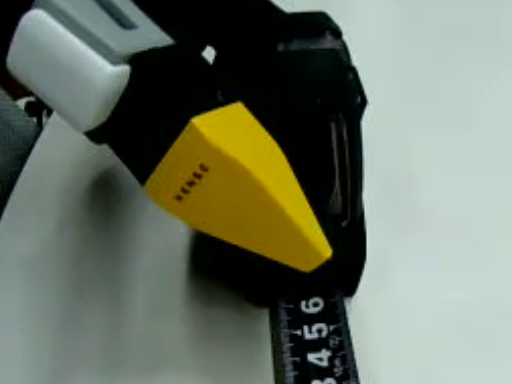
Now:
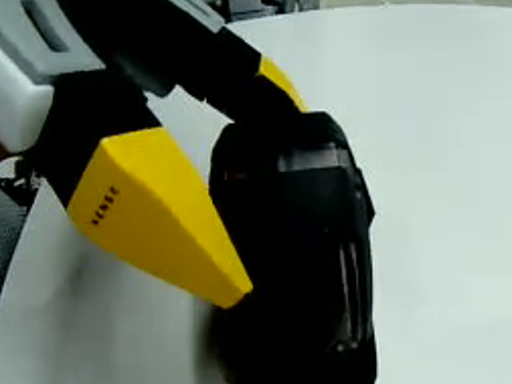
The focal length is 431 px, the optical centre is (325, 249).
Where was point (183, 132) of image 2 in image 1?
hidden
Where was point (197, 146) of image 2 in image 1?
hidden
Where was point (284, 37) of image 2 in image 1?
out of view
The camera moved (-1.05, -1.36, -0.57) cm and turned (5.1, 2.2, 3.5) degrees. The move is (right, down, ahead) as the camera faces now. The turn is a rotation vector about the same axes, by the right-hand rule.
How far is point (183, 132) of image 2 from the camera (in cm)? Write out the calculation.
Same point in image 1: hidden, so can't triangulate
Depth by eye: about 28.5 cm
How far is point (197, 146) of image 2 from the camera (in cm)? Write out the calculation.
Same point in image 1: hidden, so can't triangulate
Depth by eye: about 27.2 cm
